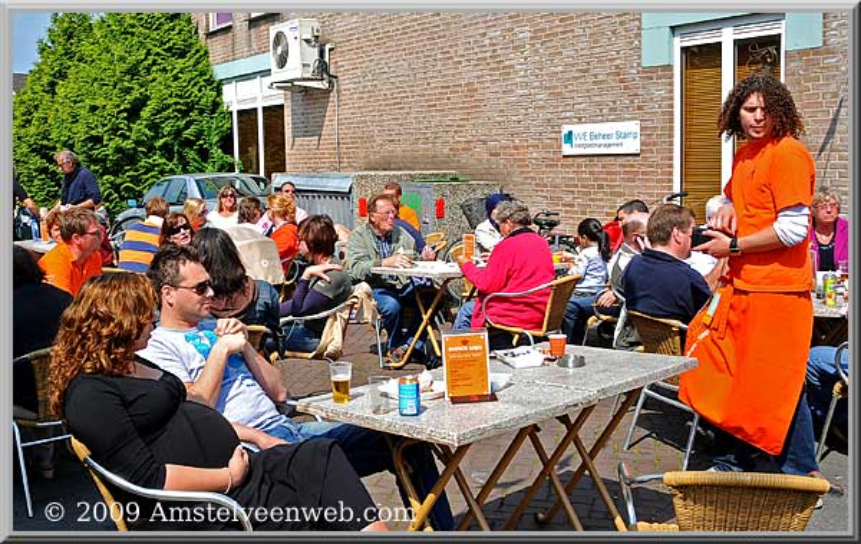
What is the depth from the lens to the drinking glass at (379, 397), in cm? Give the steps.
Edges: (379, 375), (377, 414)
Real size across the line of sight ≈ 13.2 cm
Apparent size = √((379 − 377)² + (414 − 375)²) = 39 px
Focal length ≈ 990 px
Depth = focal length × real size ÷ apparent size = 990 × 13.2 ÷ 39 = 335.1 cm
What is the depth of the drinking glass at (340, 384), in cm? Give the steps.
Edges: (340, 360), (340, 403)
Real size across the line of sight ≈ 14.9 cm
Apparent size = 403 − 360 = 43 px
Depth = focal length × real size ÷ apparent size = 990 × 14.9 ÷ 43 = 343.0 cm
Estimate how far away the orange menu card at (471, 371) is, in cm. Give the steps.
Edges: (468, 332), (468, 402)
Real size across the line of sight ≈ 24.5 cm
Apparent size = 402 − 332 = 70 px
Depth = focal length × real size ÷ apparent size = 990 × 24.5 ÷ 70 = 346.5 cm
